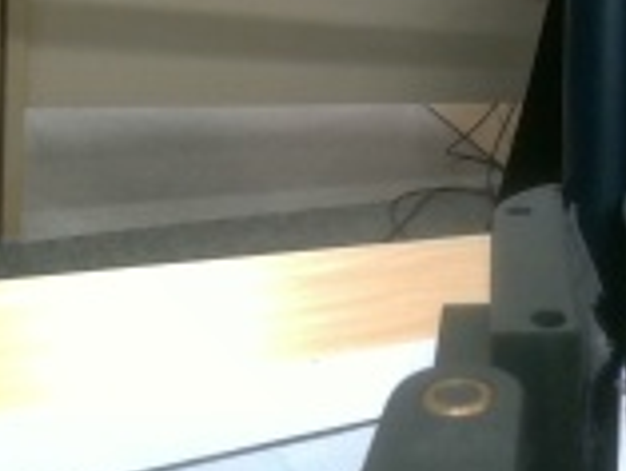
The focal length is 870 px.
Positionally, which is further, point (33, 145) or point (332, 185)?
point (332, 185)

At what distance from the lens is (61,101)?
148.5 cm

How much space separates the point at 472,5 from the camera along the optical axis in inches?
67.17

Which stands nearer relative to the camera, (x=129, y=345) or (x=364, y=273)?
(x=129, y=345)

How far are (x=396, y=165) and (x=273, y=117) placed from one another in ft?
1.00

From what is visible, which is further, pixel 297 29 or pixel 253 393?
pixel 297 29

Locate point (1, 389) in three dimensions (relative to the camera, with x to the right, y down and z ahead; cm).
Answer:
(-10.8, 5.5, 34.6)

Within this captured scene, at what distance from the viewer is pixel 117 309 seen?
39.6cm

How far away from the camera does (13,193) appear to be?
153.2 cm

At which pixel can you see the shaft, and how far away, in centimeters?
[596,29], 10.3 centimeters

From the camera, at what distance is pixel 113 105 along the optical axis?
1.52 meters

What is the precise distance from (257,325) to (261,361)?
0.082ft

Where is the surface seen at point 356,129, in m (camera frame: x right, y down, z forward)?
(0.112, -0.257, 2.128)

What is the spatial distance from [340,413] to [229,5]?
1.26 m

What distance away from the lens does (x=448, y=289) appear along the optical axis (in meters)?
0.45

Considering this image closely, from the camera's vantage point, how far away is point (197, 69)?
1547 mm

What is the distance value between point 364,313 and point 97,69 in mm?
1155

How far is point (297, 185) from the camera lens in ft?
6.35
